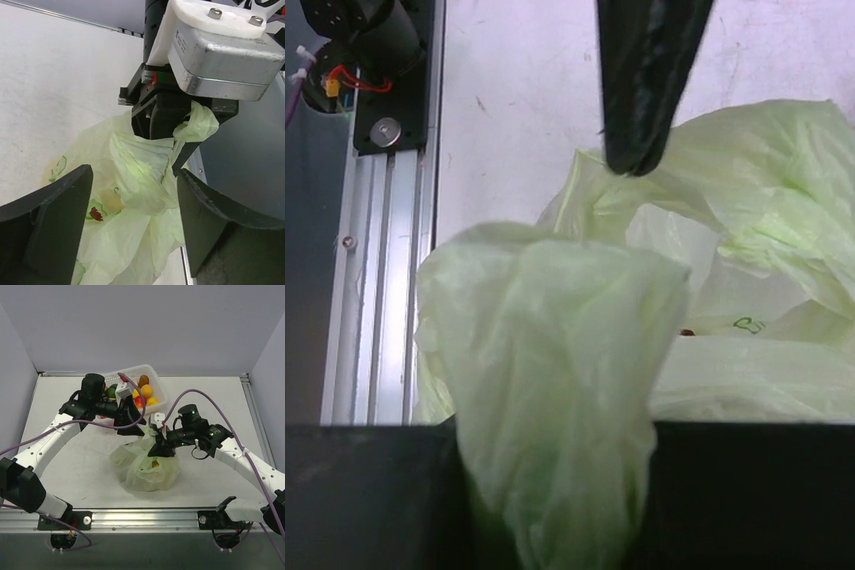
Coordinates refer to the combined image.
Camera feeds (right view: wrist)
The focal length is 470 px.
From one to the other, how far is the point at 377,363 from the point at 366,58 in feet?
0.88

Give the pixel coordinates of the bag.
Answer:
(562, 345)

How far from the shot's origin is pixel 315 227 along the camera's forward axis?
41.8 cm

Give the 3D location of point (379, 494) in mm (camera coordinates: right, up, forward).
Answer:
(-12, -14, 30)

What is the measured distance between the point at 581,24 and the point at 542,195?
0.578 feet

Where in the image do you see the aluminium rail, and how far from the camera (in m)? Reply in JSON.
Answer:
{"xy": [378, 273], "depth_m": 0.397}

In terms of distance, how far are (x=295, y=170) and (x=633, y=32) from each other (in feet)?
1.57

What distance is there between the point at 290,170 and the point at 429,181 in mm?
146

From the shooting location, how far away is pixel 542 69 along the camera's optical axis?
0.43 m

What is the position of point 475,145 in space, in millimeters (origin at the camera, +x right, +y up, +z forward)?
(-85, 125, 416)

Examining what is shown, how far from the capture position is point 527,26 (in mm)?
441

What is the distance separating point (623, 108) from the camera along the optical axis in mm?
56

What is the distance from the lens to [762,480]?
0.102 feet

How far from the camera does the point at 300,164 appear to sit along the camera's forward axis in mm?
439

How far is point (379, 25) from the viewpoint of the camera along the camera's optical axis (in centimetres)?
37.8

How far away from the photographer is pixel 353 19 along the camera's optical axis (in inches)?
14.15

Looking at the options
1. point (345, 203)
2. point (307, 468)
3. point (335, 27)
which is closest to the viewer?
point (307, 468)

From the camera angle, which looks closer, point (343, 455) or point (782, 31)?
point (343, 455)

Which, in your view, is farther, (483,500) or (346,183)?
(346,183)
